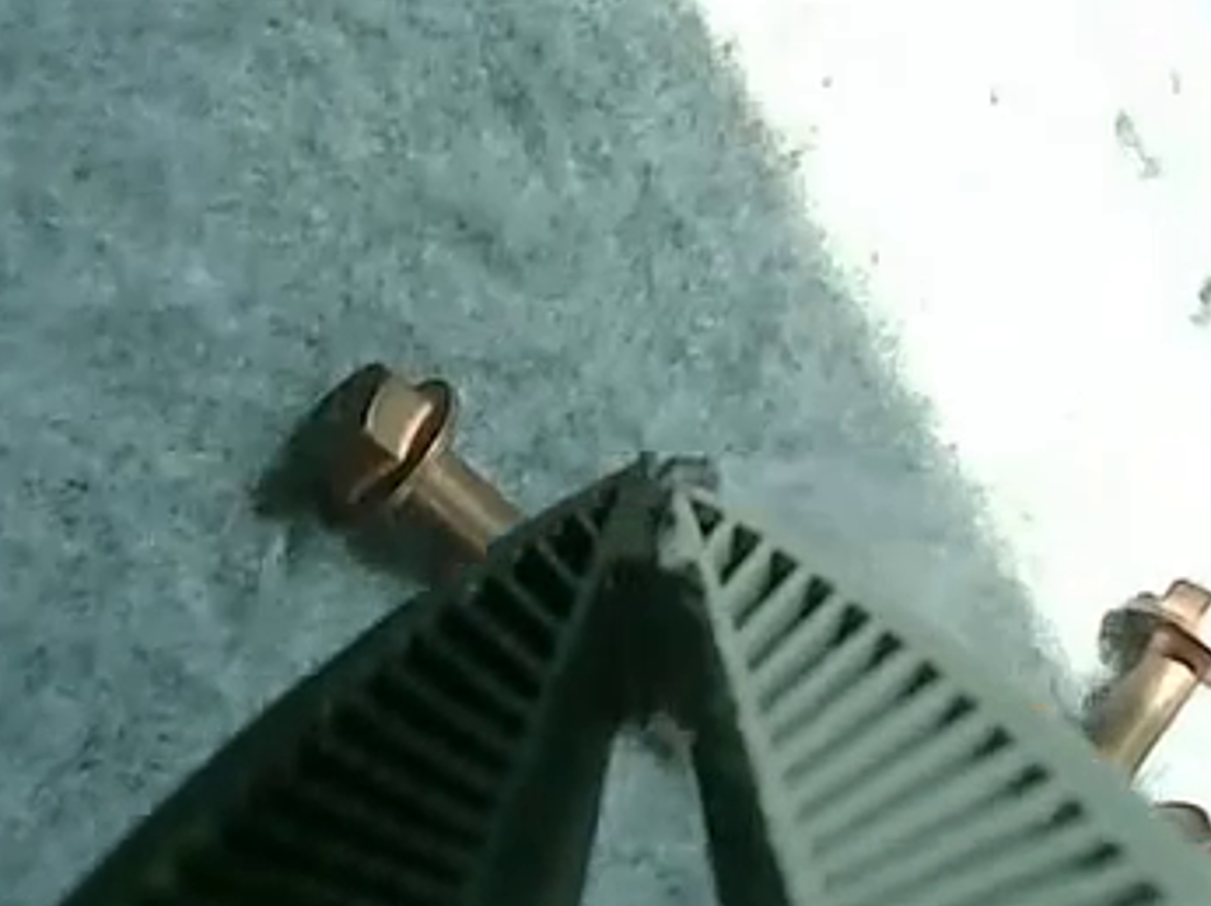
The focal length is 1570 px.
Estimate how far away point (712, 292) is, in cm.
21.2
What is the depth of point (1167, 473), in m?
0.256
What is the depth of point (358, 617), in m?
0.187
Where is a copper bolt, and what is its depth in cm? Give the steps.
Location: (397, 466)
Edge pixels: (407, 512), (441, 383)
Apparent span = √((441 − 407)² + (512 − 383)²) = 133 px
Real span ≈ 1.5 cm
Distance = focal length × real span / apparent span = 1570 × 1.5 / 133 = 17.7 cm
